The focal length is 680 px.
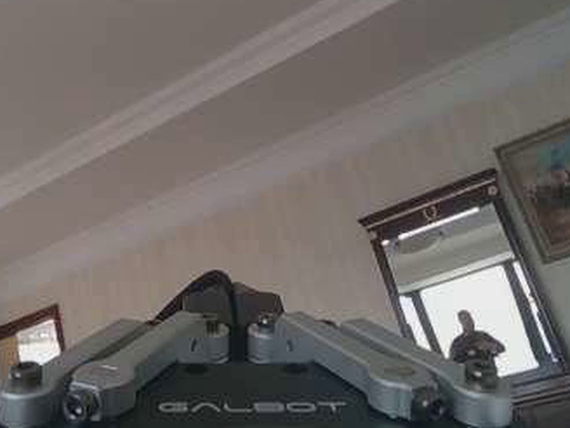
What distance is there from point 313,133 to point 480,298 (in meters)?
1.26

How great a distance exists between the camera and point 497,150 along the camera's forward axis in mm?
3581

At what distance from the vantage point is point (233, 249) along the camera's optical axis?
420.8 cm

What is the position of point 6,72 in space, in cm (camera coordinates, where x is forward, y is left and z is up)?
(268.6, 116.2, 58.9)

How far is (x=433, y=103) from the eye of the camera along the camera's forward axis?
375.5 centimetres

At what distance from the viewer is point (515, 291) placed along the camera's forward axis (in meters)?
3.46

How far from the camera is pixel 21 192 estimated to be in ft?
12.01

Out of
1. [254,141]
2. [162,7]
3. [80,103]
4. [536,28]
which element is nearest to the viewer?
[162,7]

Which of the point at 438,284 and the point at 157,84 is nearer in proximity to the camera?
the point at 157,84

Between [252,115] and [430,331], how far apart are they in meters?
1.41

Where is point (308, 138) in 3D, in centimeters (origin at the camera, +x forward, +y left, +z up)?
(401.1, -13.2, 44.6)

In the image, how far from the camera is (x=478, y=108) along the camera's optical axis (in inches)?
143.66

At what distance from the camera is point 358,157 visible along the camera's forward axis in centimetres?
391.6

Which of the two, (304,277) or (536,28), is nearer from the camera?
(536,28)

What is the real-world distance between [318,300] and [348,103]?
1.11 metres

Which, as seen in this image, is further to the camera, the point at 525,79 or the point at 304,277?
the point at 304,277

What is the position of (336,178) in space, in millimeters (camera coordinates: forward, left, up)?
(3963, -286, 210)

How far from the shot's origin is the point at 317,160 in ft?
13.19

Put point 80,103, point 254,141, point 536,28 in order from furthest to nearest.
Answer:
point 254,141 → point 536,28 → point 80,103

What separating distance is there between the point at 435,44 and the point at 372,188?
0.88 meters

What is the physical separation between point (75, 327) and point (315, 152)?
6.883ft

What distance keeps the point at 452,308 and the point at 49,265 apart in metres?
2.85

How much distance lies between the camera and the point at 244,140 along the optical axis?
12.646 feet
